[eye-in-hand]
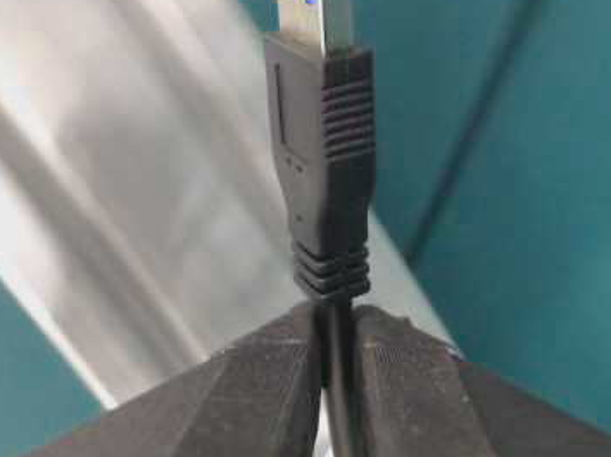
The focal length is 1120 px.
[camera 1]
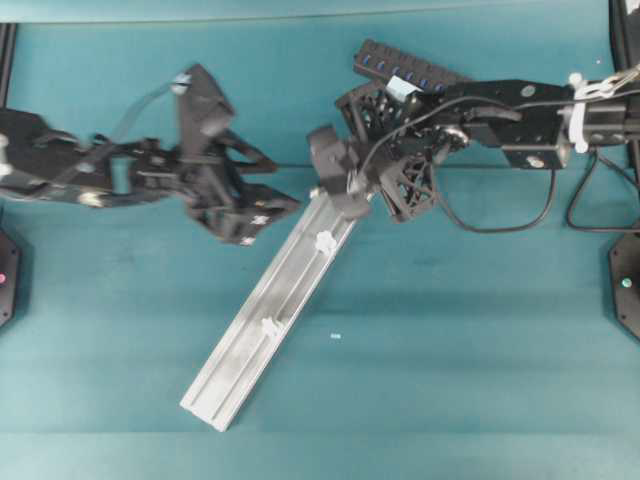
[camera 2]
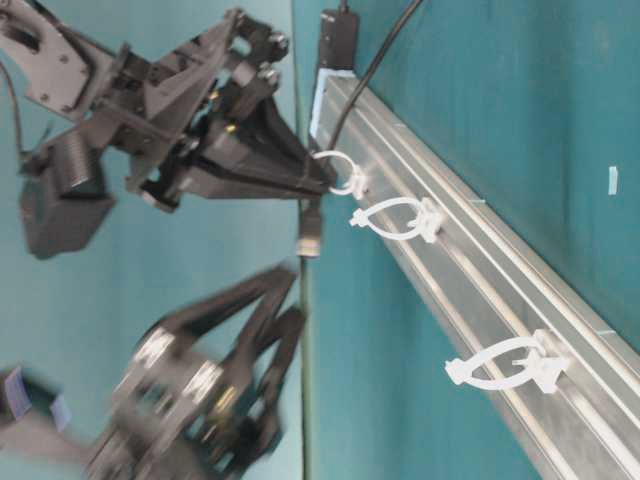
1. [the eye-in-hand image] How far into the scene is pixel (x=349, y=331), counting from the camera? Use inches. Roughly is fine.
6 inches.
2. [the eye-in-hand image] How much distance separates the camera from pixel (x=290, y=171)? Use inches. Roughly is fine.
5 inches.
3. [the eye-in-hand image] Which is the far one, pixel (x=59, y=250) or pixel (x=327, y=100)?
Pixel (x=59, y=250).
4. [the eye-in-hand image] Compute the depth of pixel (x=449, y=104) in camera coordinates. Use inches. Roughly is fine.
9 inches.
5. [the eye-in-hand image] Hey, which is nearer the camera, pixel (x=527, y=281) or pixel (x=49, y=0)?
Pixel (x=49, y=0).
